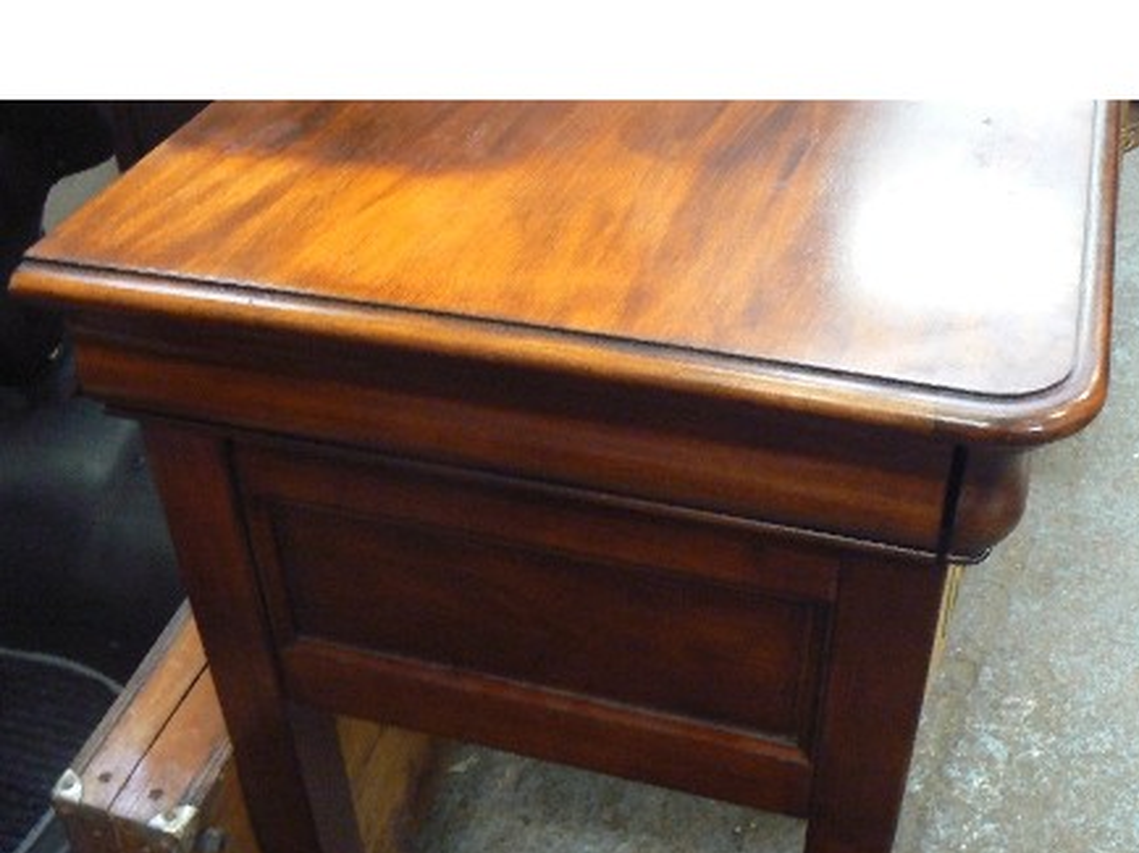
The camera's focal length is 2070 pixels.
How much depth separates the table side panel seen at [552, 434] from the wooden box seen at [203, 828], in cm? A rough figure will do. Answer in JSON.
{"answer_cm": 32}

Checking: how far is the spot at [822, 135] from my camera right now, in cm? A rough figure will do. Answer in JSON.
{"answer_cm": 110}

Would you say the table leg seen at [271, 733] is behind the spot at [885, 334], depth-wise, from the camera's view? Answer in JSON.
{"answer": true}

